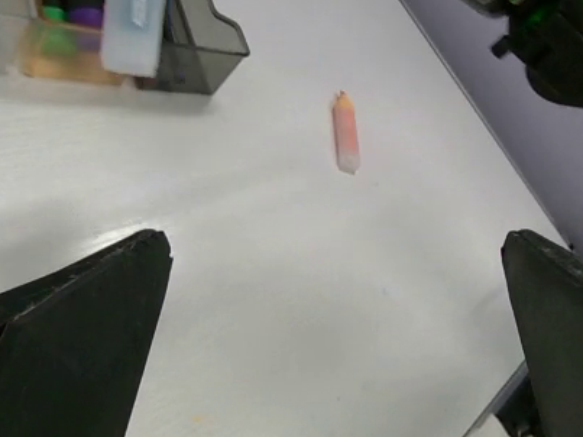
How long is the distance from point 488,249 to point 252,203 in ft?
1.02

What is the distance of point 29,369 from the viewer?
9.5 centimetres

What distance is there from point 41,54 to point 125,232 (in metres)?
0.14

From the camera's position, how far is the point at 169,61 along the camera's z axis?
457 millimetres

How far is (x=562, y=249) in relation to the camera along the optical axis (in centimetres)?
11.6

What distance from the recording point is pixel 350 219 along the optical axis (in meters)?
0.55

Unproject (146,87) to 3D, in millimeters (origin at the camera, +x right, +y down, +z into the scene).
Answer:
(-119, -109, 480)

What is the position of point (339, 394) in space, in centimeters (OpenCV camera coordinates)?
(3.8, 13.6, 44.7)

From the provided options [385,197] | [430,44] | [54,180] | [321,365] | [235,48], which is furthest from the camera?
[430,44]

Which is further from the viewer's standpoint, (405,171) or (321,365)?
(405,171)

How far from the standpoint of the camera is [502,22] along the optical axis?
30.90 inches

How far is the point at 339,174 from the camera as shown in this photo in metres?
0.57

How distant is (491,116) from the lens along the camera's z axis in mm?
842

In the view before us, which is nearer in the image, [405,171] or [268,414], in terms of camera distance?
[268,414]

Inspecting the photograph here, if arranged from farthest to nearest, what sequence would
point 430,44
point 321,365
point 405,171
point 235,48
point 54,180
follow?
point 430,44 → point 405,171 → point 235,48 → point 321,365 → point 54,180

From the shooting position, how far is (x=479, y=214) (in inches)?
26.39

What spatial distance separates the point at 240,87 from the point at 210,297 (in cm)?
21.9

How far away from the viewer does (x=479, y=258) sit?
2.062ft

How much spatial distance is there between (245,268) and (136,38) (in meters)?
0.24

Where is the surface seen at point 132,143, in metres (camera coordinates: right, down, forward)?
(-0.122, -0.058, 0.452)

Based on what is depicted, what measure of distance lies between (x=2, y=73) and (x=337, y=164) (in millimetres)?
299

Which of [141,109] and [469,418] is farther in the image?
[469,418]

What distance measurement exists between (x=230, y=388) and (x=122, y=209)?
0.486 ft
